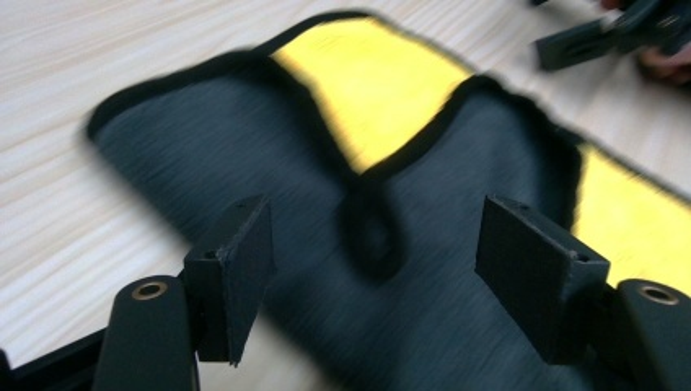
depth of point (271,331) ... 124 millimeters
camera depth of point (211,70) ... 179 millimeters
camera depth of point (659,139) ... 230 millimeters
